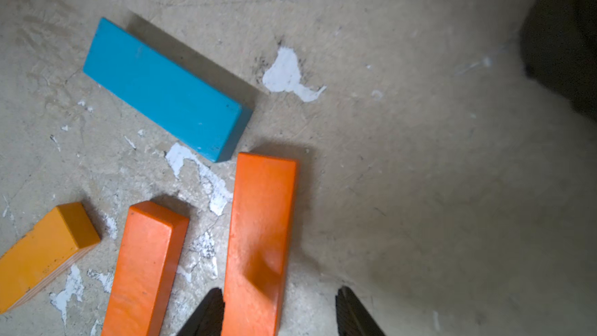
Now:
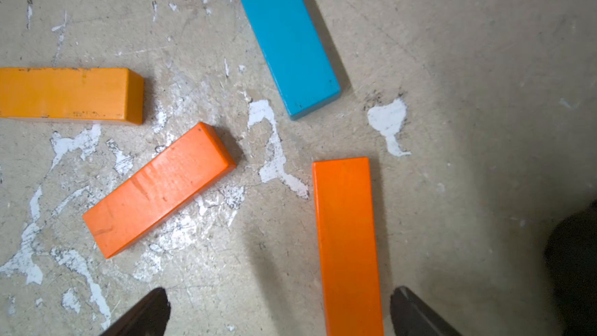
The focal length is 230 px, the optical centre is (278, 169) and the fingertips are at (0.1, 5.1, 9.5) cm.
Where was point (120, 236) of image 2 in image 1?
out of view
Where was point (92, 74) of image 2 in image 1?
[37, 231]
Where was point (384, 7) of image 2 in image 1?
out of view
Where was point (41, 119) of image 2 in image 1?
[30, 292]
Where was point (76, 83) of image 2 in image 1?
[31, 247]
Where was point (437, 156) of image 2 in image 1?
[352, 68]
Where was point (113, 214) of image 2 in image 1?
[117, 334]
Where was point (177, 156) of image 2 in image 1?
[130, 249]
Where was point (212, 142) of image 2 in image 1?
[149, 215]
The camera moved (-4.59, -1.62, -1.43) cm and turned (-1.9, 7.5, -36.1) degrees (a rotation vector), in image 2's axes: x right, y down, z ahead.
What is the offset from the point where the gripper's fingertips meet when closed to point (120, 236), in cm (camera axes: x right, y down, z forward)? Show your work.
Same point in image 1: out of view, so can't triangulate
Estimated depth ~ 13.0 cm
Right of the camera ~ -8.9 cm
Down from the camera ~ 3.5 cm
From the fingertips = (right, down, depth) - fingertips = (-8.9, 3.5, 13.0) - (0.1, 5.1, 9.5) = (-9.0, -1.6, 3.5) cm
If I closed now, would that point be between the fingertips? no
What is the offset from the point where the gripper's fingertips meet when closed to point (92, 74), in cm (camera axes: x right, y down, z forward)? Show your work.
Same point in image 1: (37, 231)
Lens distortion: small
With the camera's turn undone = (37, 231) rotated by (1.9, -7.5, 36.1) degrees = (-22, 43)
Shift in x = -22 - 92 = -114 px
Pixels from centre = -22 - 278 = -300 px
Depth = (focal length * move right - pixels from centre * move ahead) / shift = (230 * (-4.59) - (-300) * (-1.43)) / (-114) = (-1055.7 - 429) / (-114) = -1484.7 / (-114) = 13.0 cm
Right of the camera ~ -10.5 cm
Down from the camera ~ -5.0 cm
From the fingertips = (right, down, depth) - fingertips = (-10.5, -5.0, 13.0) - (0.1, 5.1, 9.5) = (-10.6, -10.1, 3.5) cm
If I closed now, would that point be between the fingertips? no
